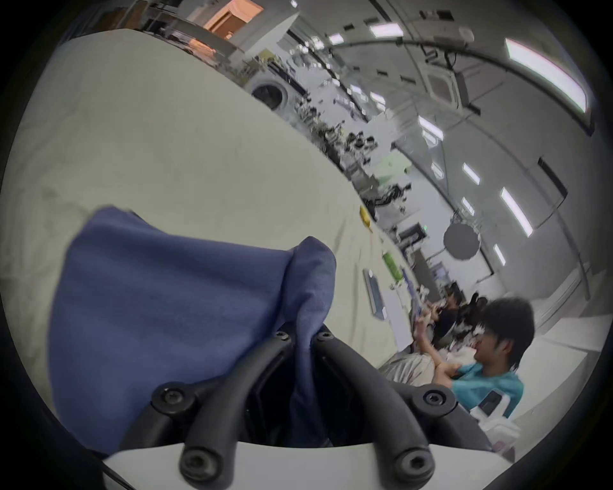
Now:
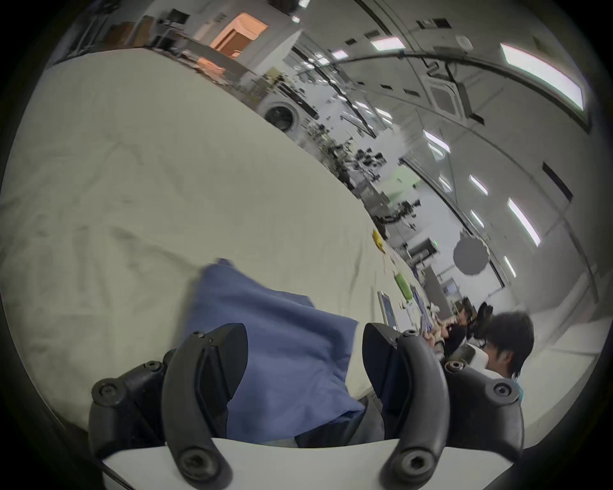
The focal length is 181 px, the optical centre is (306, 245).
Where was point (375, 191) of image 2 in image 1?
[366, 174]
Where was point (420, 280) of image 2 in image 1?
[409, 262]
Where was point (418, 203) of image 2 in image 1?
[408, 187]
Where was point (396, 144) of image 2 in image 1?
[389, 129]
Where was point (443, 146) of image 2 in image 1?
[437, 133]
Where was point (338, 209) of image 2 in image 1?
[321, 179]
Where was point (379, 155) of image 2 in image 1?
[371, 138]
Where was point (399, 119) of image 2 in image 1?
[393, 105]
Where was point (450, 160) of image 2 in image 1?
[443, 148]
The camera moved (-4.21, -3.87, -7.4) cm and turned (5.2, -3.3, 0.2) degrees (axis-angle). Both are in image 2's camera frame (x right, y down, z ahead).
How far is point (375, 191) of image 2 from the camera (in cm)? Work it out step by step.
In image 1: (366, 174)
Lens distortion: small
With the camera's turn undone = (366, 174) rotated by (-5.2, 3.3, -0.2) degrees = (376, 191)
Parallax in x = 376 - 375 = 1 px, too small to triangulate
Depth by eye ≈ 515.7 cm
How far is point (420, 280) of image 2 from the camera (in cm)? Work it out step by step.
In image 1: (409, 262)
Lens distortion: too large to triangulate
Depth by eye ≈ 310.0 cm
